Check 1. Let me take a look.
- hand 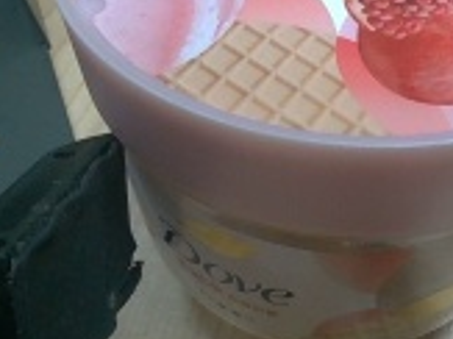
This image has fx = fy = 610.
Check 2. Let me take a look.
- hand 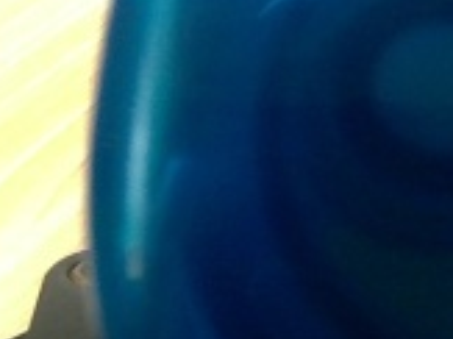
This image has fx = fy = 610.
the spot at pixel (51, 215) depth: 23 cm
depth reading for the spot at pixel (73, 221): 22 cm
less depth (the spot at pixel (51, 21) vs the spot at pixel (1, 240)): the spot at pixel (1, 240)
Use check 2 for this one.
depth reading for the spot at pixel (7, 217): 23 cm
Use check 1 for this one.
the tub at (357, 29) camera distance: 7 cm
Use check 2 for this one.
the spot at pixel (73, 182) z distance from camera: 23 cm
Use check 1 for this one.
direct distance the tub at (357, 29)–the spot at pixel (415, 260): 3 cm
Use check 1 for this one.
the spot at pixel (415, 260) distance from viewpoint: 8 cm
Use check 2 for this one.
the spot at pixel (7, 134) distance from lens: 24 cm
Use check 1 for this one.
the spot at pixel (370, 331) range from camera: 10 cm
